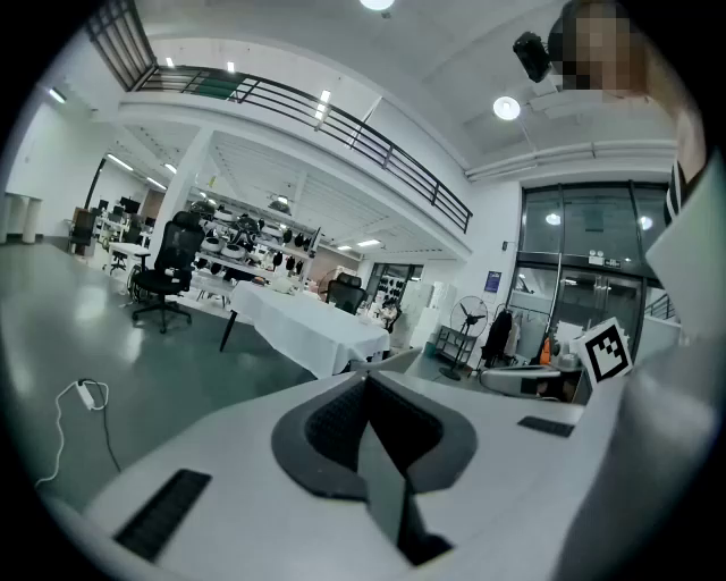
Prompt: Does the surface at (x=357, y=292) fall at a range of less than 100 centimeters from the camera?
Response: no

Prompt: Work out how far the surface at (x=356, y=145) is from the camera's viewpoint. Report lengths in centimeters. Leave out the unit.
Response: 228.3

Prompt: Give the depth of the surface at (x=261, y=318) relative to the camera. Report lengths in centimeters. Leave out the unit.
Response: 91.4

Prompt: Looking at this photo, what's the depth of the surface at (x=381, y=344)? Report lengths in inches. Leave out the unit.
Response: 41.5

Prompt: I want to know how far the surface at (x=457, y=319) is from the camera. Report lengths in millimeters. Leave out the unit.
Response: 3395

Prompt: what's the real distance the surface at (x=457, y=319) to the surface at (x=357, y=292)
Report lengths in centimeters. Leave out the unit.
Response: 247.8

